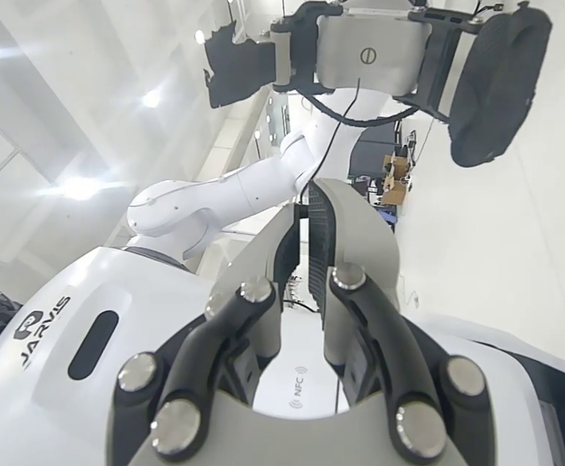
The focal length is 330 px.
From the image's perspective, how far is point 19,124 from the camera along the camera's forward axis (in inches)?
143.72

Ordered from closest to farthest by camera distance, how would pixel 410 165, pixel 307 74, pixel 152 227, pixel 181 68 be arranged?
pixel 307 74
pixel 152 227
pixel 410 165
pixel 181 68

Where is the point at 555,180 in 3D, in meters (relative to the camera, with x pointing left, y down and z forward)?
(-1.261, -0.246, 1.387)

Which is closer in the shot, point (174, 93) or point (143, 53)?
point (143, 53)

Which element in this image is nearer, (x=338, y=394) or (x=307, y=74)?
(x=307, y=74)

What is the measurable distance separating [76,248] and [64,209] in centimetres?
58.5

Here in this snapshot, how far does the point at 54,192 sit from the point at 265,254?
16.150 feet

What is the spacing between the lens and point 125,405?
0.232 feet

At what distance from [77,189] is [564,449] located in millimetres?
5064

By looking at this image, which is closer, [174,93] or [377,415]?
[377,415]

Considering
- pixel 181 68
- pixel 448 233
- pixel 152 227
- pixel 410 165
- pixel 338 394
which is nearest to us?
pixel 338 394

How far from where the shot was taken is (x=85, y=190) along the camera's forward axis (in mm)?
4474

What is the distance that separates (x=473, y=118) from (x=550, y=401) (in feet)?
2.201

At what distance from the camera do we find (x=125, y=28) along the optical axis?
4251 millimetres

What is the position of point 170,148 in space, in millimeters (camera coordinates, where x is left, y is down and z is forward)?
(1871, -1475, 5453)

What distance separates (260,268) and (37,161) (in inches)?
190.05

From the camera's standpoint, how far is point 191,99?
219.51 inches

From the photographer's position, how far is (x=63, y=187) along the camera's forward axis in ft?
13.878

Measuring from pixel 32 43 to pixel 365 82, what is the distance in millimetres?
4758

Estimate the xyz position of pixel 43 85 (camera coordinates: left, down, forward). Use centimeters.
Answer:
(271.1, -171.8, 370.8)

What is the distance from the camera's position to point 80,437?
34.4 centimetres

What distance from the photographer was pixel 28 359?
36.0 cm

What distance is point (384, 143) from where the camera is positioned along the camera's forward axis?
4208 mm
